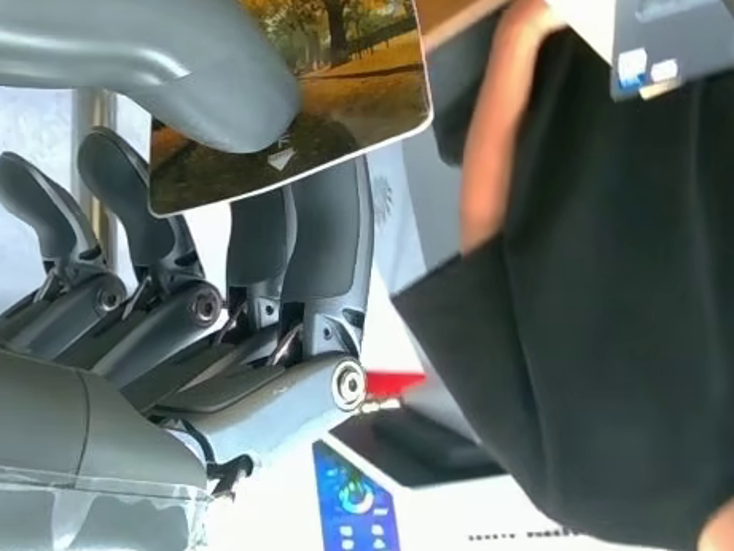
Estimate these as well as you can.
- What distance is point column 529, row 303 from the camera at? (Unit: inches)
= 28.2
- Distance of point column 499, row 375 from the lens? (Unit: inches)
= 29.3
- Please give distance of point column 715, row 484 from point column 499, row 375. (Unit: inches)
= 8.3
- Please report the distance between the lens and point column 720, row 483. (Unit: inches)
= 25.5
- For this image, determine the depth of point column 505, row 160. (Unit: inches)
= 28.7
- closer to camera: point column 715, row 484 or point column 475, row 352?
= point column 715, row 484
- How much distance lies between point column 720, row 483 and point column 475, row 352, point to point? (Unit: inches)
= 9.7
